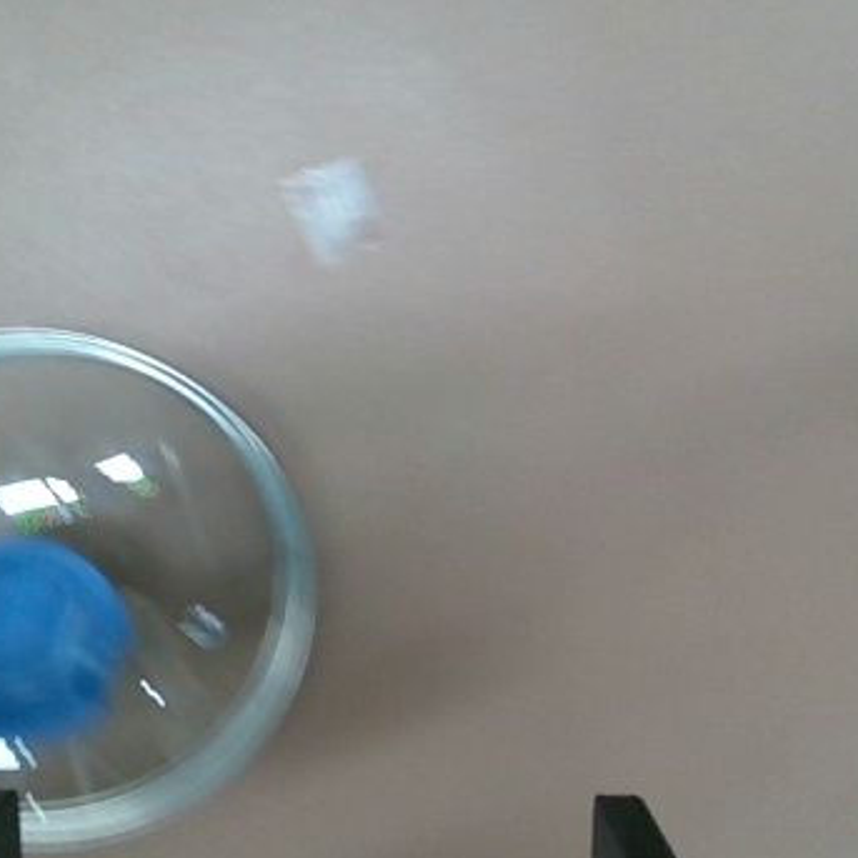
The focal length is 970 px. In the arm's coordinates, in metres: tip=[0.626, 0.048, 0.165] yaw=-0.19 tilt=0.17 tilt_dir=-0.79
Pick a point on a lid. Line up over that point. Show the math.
Lid: pixel (41, 584)
Where the gripper would land: (270, 536)
Gap right in the picture ≈ -0.073 m
Gap up in the picture ≈ -0.004 m
Picture right, in the arm's axes = (cos(yaw), sin(yaw)) = (cos(-0.19), sin(-0.19)) = (0.982, -0.189)
Picture up, in the arm's axes = (-sin(yaw), cos(yaw)) = (0.189, 0.982)
Move = gap right · picture right + gap up · picture up = -0.073 · (0.982, -0.189) + (-0.004) · (0.189, 0.982) = (-0.072, 0.010) m
Goal = tip + move = (0.626, 0.048) + (-0.072, 0.010) = (0.554, 0.058) m
Distance to move = √((-0.072)² + 0.010²) = 0.073 m
Lined up before the move (within 0.02 m)? 0.073 ≥ 0.02, so no
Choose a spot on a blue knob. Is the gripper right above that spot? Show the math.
Blue knob: pixel (1, 629)
Where the gripper would land: (270, 536)
Gap right in the picture ≈ -0.085 m
Gap up in the picture ≈ -0.017 m
Picture right, in the arm's axes = (cos(yaw), sin(yaw)) = (cos(-0.19), sin(-0.19)) = (0.982, -0.189)
Picture up, in the arm's axes = (-sin(yaw), cos(yaw)) = (0.189, 0.982)
Move = gap right · picture right + gap up · picture up = -0.085 · (0.982, -0.189) + (-0.017) · (0.189, 0.982) = (-0.087, -0.001) m
Goal = tip + move = (0.626, 0.048) + (-0.087, -0.001) = (0.539, 0.047) m
Distance to move = √((-0.087)² + (-0.001)²) = 0.087 m
Lined up (within 0.02 m)? 0.087 ≥ 0.02, so no
